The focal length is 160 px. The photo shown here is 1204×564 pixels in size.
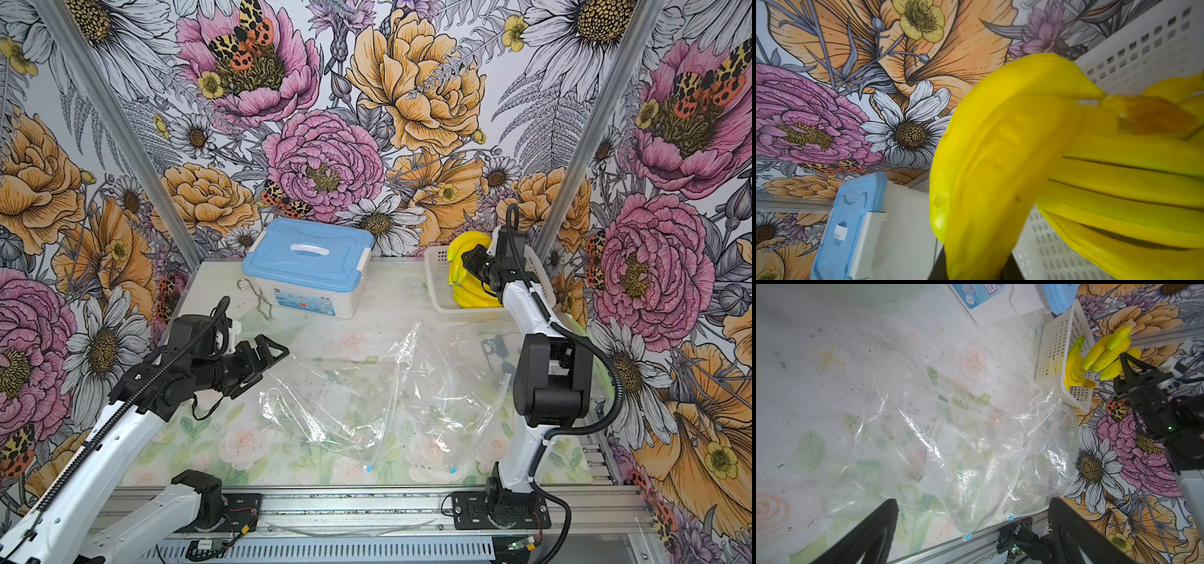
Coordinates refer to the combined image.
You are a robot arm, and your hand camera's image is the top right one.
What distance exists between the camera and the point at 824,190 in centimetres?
61.0

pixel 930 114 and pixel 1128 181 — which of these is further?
pixel 930 114

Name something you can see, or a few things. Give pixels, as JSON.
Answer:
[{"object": "bananas", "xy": [999, 157]}]

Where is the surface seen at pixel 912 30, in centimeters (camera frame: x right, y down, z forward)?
(-8.8, -15.1, 21.8)

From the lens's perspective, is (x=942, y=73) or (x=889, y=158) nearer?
(x=942, y=73)

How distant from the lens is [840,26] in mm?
204

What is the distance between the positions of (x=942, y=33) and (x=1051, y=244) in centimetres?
32.9

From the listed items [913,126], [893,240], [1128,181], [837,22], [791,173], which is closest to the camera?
[1128,181]

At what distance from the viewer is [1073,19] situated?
0.231m

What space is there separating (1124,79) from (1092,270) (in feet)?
0.779

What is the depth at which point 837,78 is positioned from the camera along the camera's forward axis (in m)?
0.260

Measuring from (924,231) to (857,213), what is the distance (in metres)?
0.145

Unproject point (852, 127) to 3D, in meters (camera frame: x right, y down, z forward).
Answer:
(-0.282, -0.040, 0.357)

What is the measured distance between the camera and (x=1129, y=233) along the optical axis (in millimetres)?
152

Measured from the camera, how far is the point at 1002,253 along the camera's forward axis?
71mm

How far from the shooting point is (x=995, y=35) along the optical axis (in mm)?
236

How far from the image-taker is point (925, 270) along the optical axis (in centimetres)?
35.2

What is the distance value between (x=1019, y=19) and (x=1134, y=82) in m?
0.176
